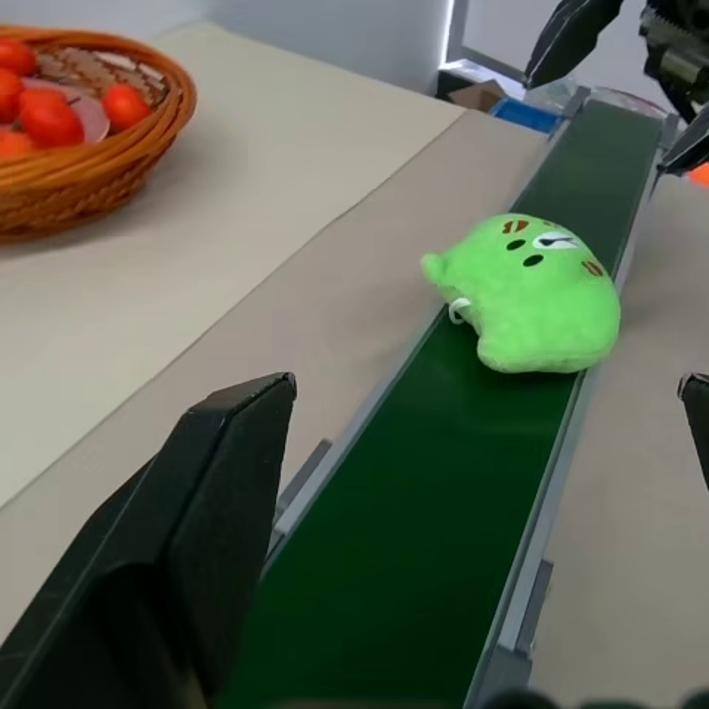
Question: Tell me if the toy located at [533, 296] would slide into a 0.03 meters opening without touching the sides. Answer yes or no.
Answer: no

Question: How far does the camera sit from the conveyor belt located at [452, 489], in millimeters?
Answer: Estimated at 202 millimeters.

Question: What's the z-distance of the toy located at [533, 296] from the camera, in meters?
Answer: 0.25 meters.

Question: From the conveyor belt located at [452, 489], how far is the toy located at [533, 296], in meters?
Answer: Somewhere around 0.09 meters.

